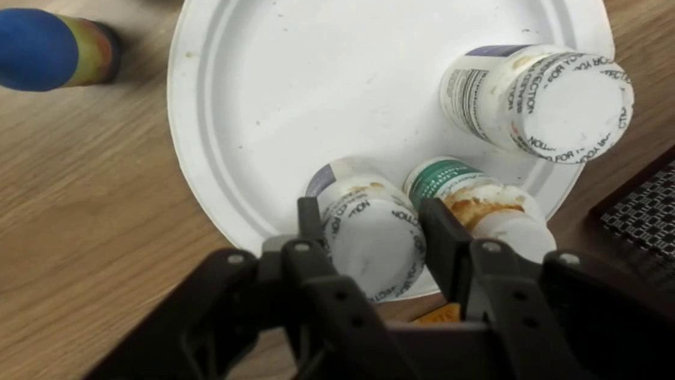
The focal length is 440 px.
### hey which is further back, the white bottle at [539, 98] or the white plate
the white plate

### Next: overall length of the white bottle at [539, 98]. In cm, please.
about 8.5 centimeters

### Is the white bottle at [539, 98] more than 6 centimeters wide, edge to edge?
nope

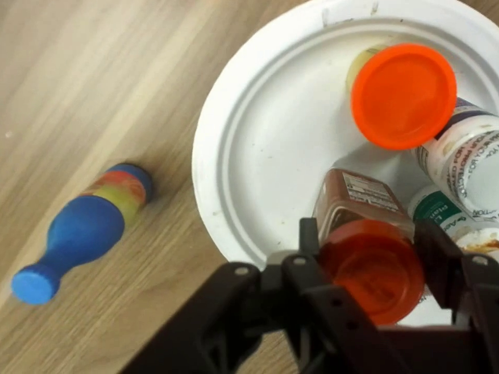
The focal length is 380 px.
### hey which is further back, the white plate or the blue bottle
the white plate

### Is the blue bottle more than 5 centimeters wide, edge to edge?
nope

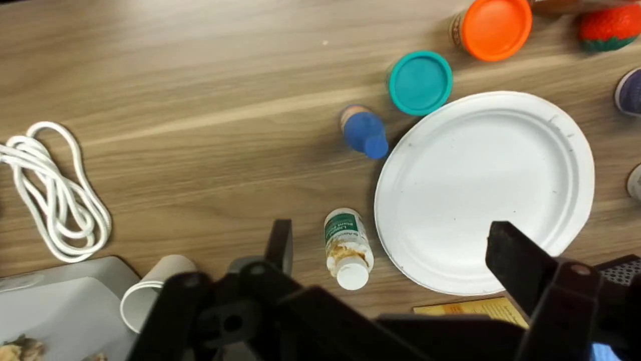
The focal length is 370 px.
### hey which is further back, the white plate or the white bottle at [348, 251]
the white plate

